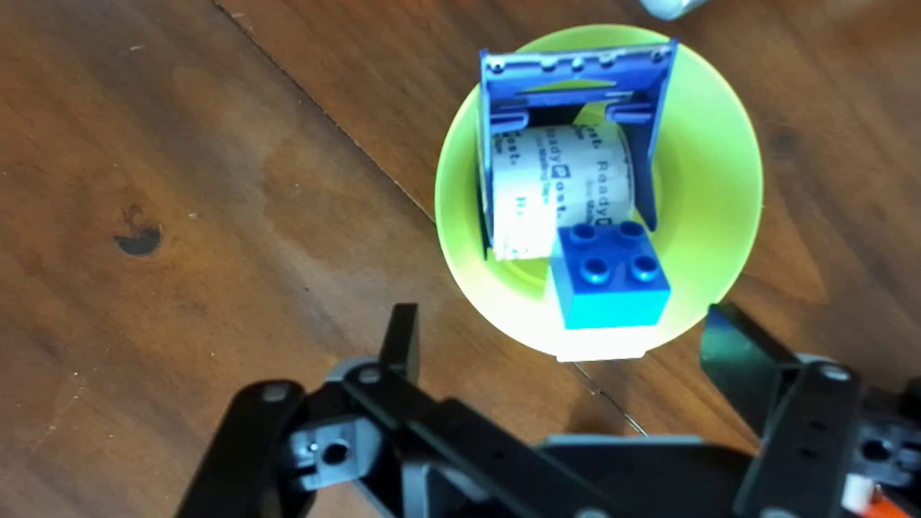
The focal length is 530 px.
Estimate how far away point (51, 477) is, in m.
0.245
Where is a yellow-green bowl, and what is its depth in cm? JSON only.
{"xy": [708, 157], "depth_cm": 21.4}
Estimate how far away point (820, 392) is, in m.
0.103
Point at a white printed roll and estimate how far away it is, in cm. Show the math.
Pixel: (561, 164)
Edges: (492, 195), (633, 187)
Size in the image = sqrt((633 - 492)**2 + (195 - 187)**2) = 141 px
Physical size ~ 4.8 cm
Depth = focal length * physical size / size in the image = 530 * 4.8 / 141 = 18.0 cm
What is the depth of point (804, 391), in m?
0.103
